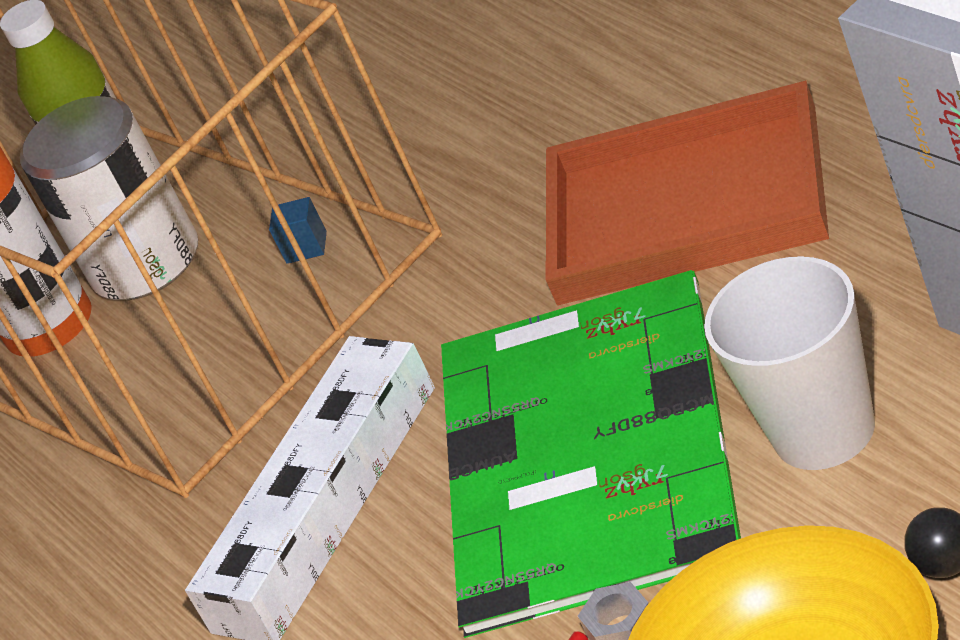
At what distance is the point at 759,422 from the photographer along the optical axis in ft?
4.899

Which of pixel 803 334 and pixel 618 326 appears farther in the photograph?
pixel 618 326

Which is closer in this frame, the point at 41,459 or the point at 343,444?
the point at 343,444

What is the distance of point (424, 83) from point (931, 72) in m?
0.543

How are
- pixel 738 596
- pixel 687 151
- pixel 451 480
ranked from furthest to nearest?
pixel 687 151, pixel 451 480, pixel 738 596

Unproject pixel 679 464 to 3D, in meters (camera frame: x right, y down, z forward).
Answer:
(0.104, 0.075, 1.523)

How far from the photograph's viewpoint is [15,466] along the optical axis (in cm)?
172.5

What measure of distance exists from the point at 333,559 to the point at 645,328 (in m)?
0.214

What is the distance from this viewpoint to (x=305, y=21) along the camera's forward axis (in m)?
1.965

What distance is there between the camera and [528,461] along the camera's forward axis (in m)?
1.564

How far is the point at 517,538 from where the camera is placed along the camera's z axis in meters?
1.524

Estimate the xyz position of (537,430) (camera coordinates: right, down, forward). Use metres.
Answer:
(0.031, 0.060, 1.579)

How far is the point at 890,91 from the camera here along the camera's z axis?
4.667 feet

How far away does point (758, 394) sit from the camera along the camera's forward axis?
1.461 meters

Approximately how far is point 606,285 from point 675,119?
0.125 metres

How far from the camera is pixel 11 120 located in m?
2.000

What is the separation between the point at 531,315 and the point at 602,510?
0.182 metres
